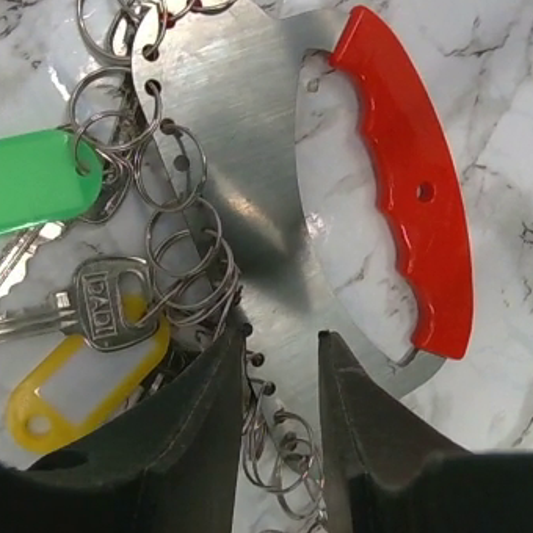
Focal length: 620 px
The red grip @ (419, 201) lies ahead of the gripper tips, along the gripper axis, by 60 mm.
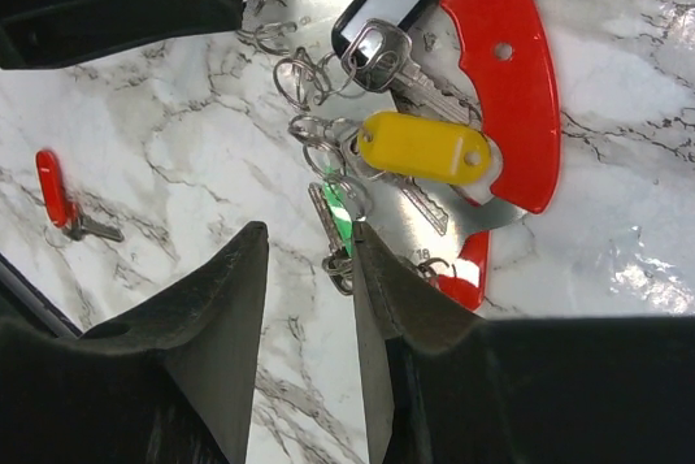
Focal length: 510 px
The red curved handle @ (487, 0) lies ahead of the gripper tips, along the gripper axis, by 71 mm.
